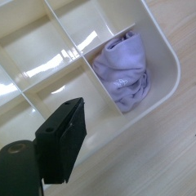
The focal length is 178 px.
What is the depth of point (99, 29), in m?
0.202
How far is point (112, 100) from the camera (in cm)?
16.2
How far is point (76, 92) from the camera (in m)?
0.195
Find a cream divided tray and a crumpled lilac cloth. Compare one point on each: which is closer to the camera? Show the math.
Cream divided tray: at (171, 71), depth ≈ 15.1 cm
Crumpled lilac cloth: at (126, 80), depth ≈ 17.2 cm
Compare the depths: 15.1 < 17.2
Closer: cream divided tray
